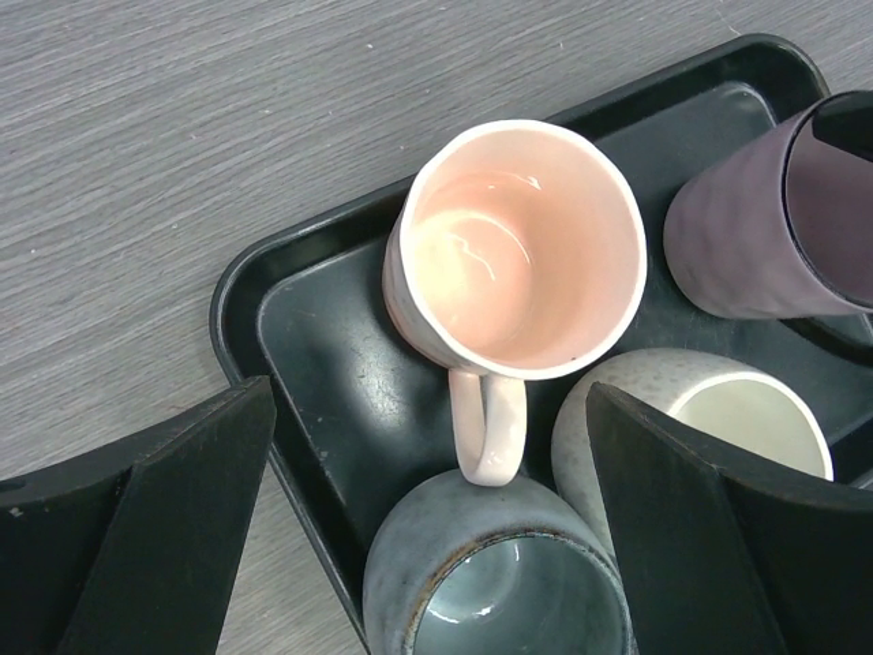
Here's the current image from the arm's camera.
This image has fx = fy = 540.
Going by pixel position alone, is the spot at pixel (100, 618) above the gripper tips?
No.

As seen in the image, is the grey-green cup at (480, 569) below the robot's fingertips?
Yes.

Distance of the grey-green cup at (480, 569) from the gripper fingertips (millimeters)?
134 millimeters.

